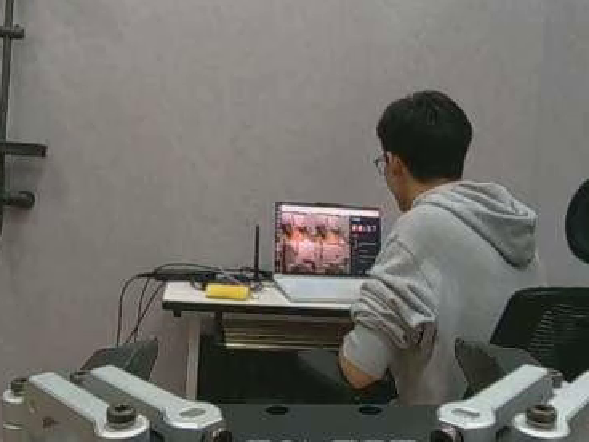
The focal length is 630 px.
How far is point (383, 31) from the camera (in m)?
2.146
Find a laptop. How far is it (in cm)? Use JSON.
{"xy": [325, 242], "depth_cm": 196.1}
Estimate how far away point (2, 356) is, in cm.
205.7
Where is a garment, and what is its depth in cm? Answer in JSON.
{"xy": [453, 258], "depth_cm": 111.0}
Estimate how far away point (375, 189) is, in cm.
216.6
